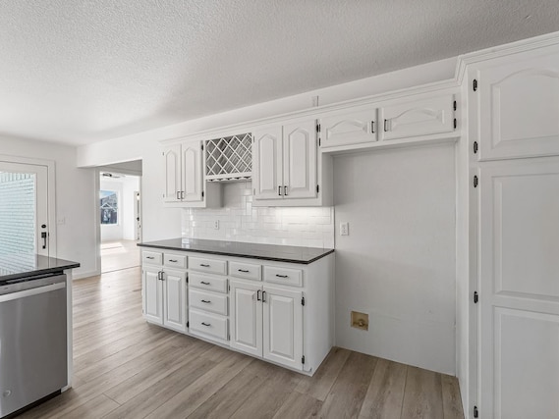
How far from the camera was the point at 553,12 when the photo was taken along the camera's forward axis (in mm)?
1716

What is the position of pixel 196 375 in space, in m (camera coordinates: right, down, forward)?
(-0.66, 1.33, 2.31)

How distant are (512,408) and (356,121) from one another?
2.10 metres

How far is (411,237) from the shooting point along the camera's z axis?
2448 mm

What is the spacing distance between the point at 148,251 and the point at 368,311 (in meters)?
2.35

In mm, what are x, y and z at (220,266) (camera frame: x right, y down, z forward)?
(-545, 526, 2652)

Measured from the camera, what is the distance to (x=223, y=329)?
266 centimetres

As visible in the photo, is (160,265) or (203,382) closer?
(203,382)

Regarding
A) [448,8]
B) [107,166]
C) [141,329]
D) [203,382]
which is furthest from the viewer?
[107,166]

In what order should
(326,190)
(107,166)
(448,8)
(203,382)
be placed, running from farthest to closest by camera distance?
(107,166), (326,190), (203,382), (448,8)

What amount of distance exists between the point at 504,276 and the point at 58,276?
286 cm

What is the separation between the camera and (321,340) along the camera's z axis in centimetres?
250

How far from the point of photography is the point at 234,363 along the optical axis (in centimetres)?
249

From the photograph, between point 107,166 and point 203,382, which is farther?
point 107,166

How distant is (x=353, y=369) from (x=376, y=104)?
2.16 m

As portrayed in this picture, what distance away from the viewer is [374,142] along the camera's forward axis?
229cm

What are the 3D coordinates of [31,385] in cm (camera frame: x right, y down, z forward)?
(-161, 114, 184)

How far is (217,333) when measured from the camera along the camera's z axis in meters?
2.70

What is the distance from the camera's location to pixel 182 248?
2864 millimetres

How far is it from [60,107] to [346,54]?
10.2ft

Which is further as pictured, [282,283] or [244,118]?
[244,118]

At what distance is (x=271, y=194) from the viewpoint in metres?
2.75

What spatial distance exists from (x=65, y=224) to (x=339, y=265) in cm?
496
